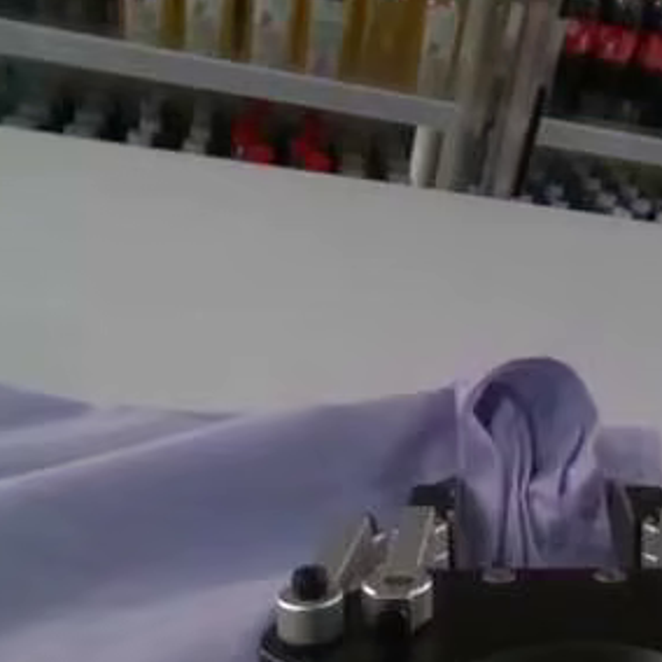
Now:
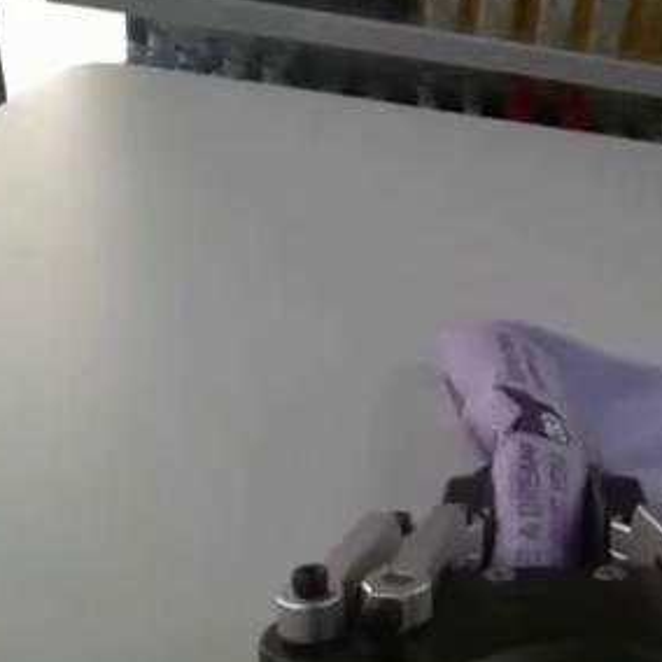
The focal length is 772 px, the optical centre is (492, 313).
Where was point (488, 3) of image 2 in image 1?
[196, 19]
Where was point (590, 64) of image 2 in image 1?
[315, 86]
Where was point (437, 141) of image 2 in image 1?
[20, 163]
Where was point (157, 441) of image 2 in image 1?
out of view
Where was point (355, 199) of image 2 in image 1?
out of view
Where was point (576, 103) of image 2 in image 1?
[312, 125]
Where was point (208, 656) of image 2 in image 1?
out of view
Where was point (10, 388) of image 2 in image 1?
out of view
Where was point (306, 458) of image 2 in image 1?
out of view
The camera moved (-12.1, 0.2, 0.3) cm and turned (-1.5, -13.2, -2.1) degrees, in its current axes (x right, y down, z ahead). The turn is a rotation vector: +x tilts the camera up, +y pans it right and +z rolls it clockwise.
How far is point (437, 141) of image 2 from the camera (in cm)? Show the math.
In image 1: (20, 163)
Lens distortion: small
Without the rotation = (20, 163) rotated by (1.5, 13.2, 2.1) degrees = (241, 146)
Disparity in x = 241 − 437 = -196 px
Pixels from centre = 241 − 492 = -251 px
Depth = (focal length × move right − pixels from centre × move ahead) / disparity = (772 × (-12.1) − (-251) × 0.3) / (-196) = (-9341.2 − (-75.3)) / (-196) = -9265.9 / (-196) = 47.3 cm
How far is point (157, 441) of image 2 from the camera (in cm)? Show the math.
In image 1: out of view, so can't triangulate
Depth ≈ 23.3 cm
